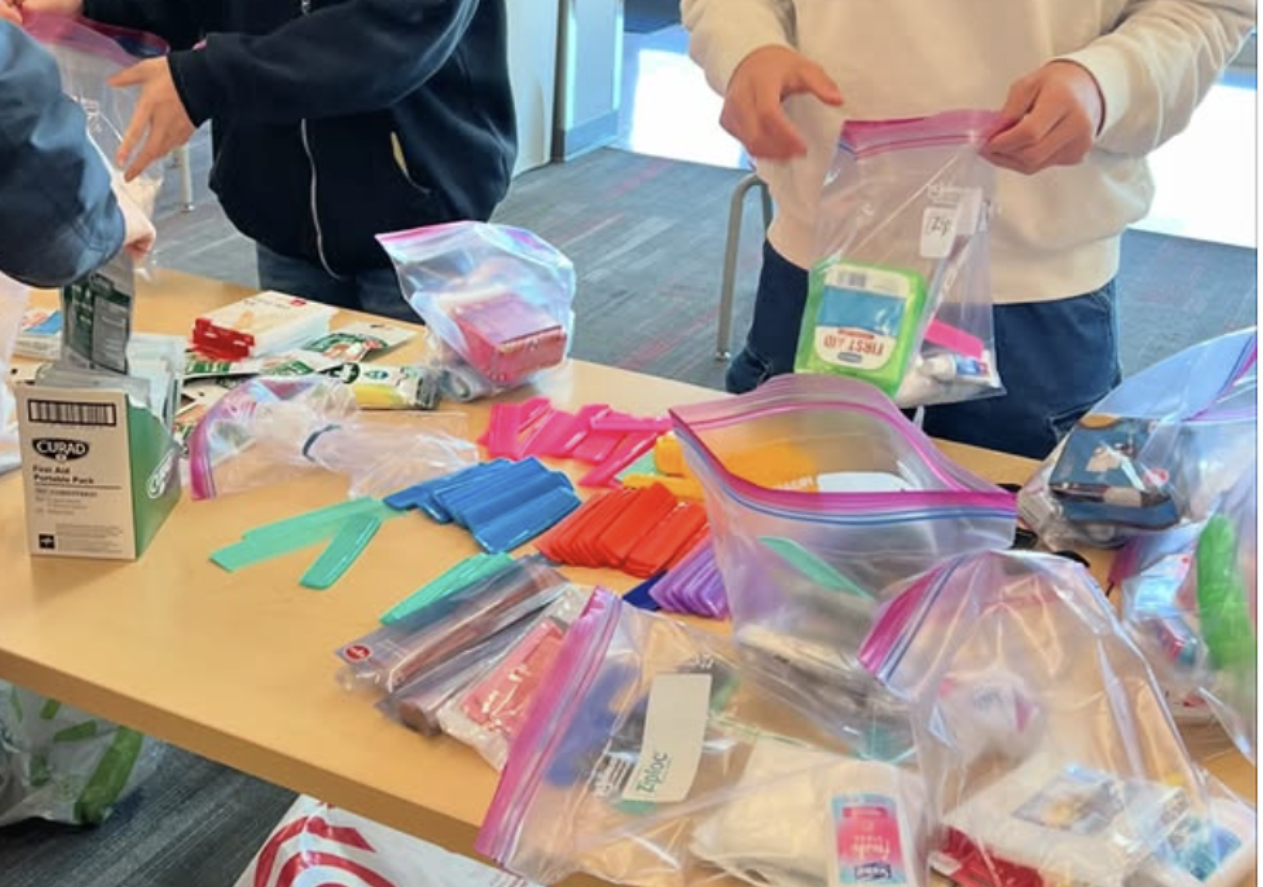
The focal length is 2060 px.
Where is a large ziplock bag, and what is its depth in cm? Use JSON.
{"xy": [828, 519], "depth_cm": 129.8}
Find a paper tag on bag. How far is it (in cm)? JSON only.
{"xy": [671, 739], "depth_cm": 128.0}
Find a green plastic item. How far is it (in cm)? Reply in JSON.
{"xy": [296, 534], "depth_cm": 151.9}
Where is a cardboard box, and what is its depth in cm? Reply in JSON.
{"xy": [94, 471], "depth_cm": 145.2}
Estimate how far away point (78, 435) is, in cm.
143.6
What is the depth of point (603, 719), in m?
1.295
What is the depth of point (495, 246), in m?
1.845
